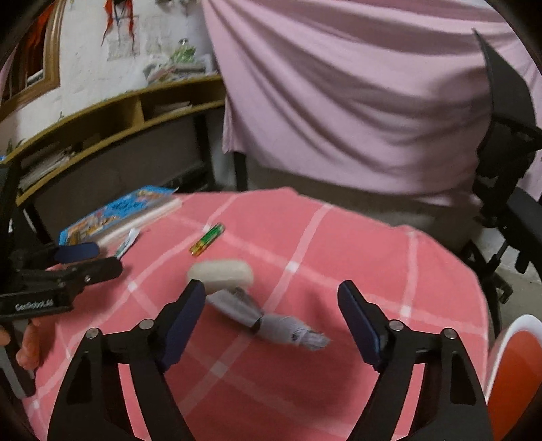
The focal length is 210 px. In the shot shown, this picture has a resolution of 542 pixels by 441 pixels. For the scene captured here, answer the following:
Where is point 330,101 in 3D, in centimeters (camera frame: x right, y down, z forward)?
(24.4, -49.5, 69.1)

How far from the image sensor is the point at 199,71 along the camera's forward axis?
30.47 inches

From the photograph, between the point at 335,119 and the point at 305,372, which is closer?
the point at 305,372

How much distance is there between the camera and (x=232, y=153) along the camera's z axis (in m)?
1.124

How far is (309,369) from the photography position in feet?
0.347

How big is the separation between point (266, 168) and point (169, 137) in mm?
605

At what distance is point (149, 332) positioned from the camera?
6.3 cm

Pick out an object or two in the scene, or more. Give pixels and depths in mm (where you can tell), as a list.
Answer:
- black office chair (515, 169)
- crumpled grey wrapper (271, 319): 121 mm
- sachet (126, 243): 199 mm
- pale rounded block (222, 273): 157 mm

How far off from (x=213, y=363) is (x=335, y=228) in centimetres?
15.9

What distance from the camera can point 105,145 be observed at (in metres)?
0.484

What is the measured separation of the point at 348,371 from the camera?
10.1cm

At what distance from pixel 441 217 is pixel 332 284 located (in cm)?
97.4

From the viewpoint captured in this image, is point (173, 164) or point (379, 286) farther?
point (173, 164)

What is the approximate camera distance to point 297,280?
0.163m

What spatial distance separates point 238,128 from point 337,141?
46.7 centimetres

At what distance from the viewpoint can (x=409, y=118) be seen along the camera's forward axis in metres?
0.565

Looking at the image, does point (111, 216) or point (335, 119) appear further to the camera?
point (335, 119)

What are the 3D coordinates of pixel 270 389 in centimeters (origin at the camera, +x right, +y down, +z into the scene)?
(0.1, 9.6, 9.5)
